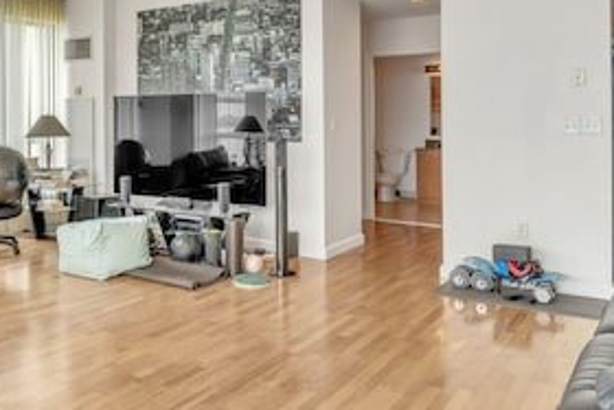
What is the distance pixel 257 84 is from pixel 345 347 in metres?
3.14

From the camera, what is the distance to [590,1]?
479 centimetres

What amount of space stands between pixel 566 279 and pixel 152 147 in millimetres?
3510

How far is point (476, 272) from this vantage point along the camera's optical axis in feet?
16.4

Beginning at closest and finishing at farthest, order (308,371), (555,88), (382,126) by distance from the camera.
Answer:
(308,371), (555,88), (382,126)

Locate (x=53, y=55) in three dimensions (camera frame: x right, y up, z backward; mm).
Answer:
(-2954, 1732, -6946)

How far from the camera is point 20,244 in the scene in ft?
20.1

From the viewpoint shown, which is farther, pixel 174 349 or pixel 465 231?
pixel 465 231

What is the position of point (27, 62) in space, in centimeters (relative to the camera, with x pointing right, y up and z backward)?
(-313, 158, -662)

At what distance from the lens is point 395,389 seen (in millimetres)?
3234

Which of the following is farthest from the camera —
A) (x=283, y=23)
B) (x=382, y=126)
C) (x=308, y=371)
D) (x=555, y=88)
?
(x=382, y=126)

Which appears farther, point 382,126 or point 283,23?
point 382,126

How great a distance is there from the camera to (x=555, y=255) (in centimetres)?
514

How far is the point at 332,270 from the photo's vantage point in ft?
18.4

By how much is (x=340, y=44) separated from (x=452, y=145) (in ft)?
5.00

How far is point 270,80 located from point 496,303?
273cm

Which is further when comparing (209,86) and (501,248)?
(209,86)

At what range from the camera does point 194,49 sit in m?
6.39

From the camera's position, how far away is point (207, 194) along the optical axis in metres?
5.83

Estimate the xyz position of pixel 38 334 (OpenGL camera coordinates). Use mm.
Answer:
(-1569, -755, -3620)

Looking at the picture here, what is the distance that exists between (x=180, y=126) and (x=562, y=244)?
3170 mm

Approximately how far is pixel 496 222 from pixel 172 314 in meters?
2.61

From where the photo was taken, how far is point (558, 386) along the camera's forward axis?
3.43 meters
